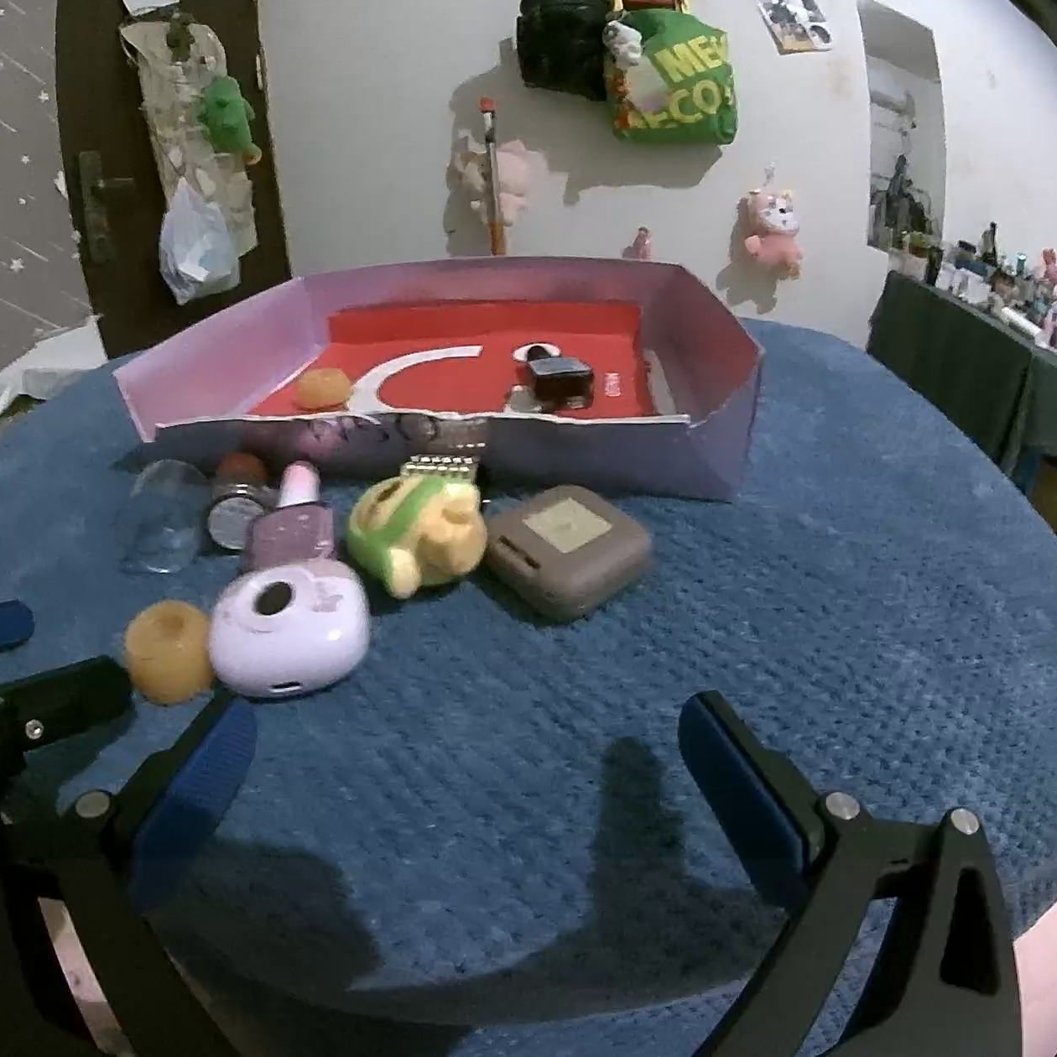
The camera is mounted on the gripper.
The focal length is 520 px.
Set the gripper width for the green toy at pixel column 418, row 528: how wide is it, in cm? 5 cm
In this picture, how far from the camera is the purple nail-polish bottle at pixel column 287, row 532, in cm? Around 18 cm.
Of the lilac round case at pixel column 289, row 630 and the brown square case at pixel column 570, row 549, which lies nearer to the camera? That would be the lilac round case.
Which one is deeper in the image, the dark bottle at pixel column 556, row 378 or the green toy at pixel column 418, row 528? The dark bottle is deeper.
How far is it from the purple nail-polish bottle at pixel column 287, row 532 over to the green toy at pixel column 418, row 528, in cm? About 5 cm.
